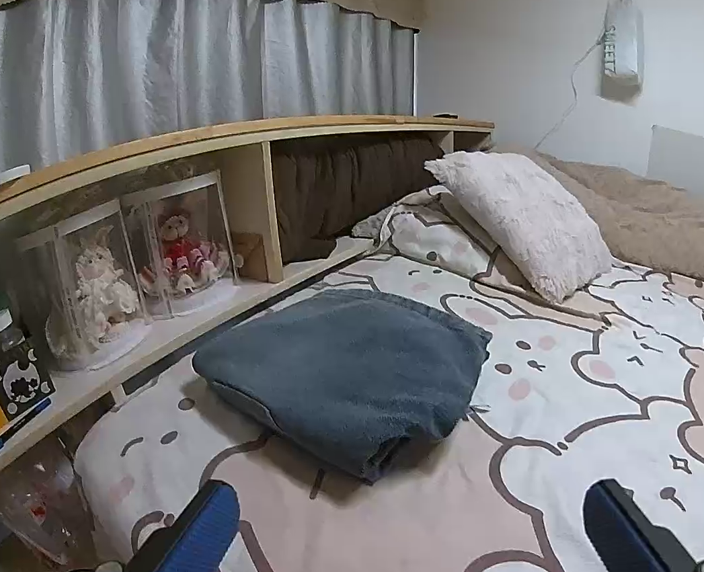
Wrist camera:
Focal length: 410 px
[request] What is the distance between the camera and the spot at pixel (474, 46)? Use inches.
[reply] 50.3 inches
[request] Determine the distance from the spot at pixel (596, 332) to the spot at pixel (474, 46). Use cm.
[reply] 117.8 centimeters
